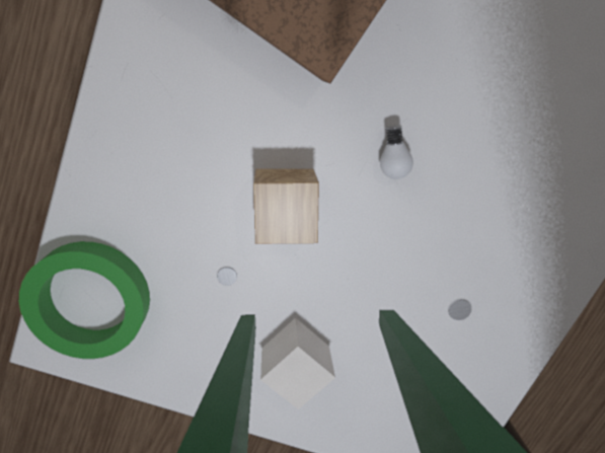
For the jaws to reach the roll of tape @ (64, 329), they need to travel 8.5 inches to the left, 5.4 inches down and 9.3 inches forward.
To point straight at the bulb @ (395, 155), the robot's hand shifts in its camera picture up.
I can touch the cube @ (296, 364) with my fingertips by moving 0.0 inches to the left, 6.2 inches down and 8.1 inches forward.
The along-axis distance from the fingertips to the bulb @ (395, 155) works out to 8.7 inches.
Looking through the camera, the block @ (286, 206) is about 13.8 inches away.
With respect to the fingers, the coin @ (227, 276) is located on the left.
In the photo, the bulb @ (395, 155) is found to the right of the gripper.
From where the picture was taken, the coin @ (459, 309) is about 17.4 inches away.
